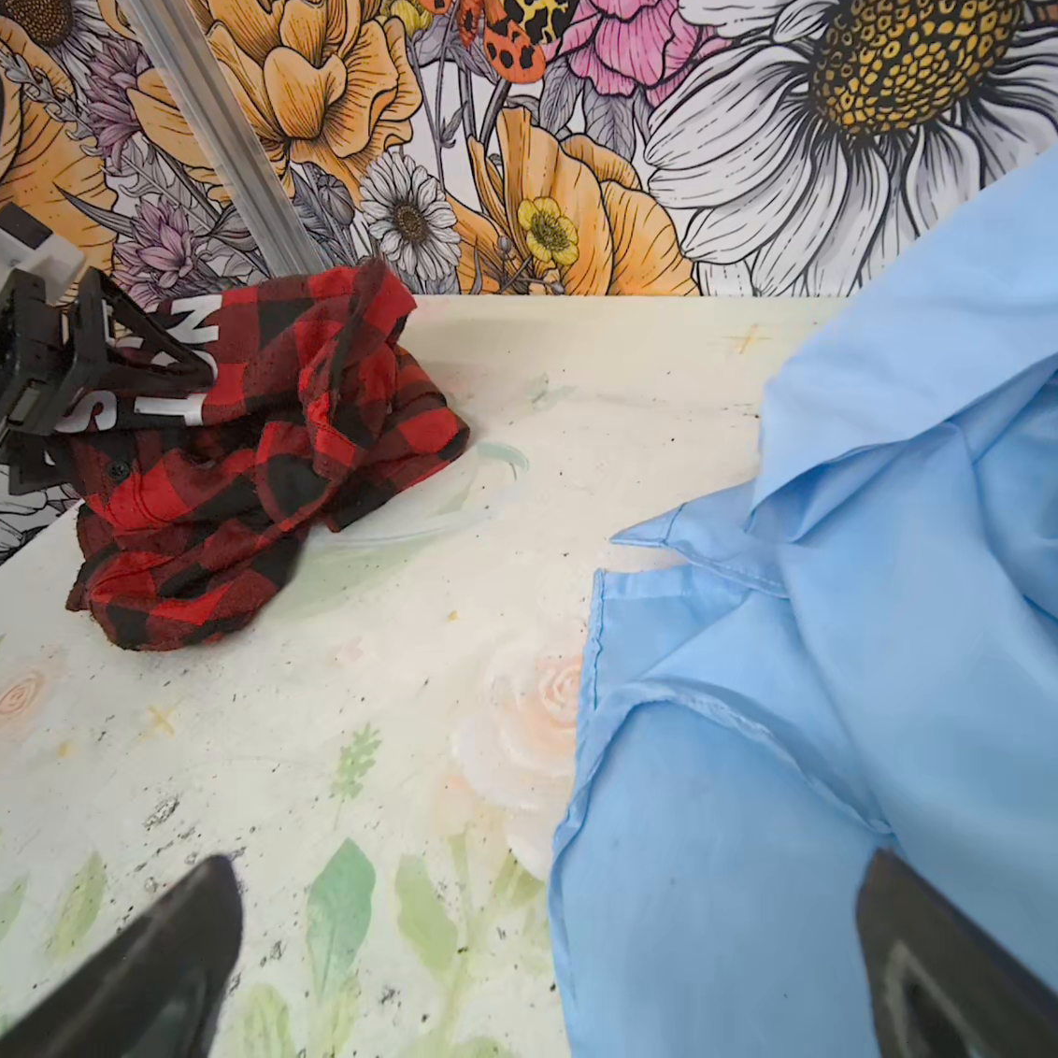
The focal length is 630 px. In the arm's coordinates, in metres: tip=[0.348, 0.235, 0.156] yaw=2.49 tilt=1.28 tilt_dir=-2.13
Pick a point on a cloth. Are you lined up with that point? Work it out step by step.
Cloth: pixel (212, 476)
Going straight down, the gripper lands at: (686, 1054)
Gap right in the picture ≈ -0.225 m
Gap up in the picture ≈ 0.254 m
Picture right, in the arm's axes = (cos(yaw), sin(yaw)) = (cos(2.49), sin(2.49)) = (-0.795, 0.606)
Picture up, in the arm's axes = (-sin(yaw), cos(yaw)) = (-0.606, -0.795)
Move = gap right * picture right + gap up * picture up = -0.225 * (-0.795, 0.606) + 0.254 * (-0.606, -0.795) = (0.025, -0.338) m
New position = tip + move = (0.348, 0.235) + (0.025, -0.338) = (0.373, -0.103) m
Length of the move = sqrt(0.025^2 + (-0.338)^2) = 0.339 m
Lined up (within 0.02 m)? 0.339 >= 0.02, so no
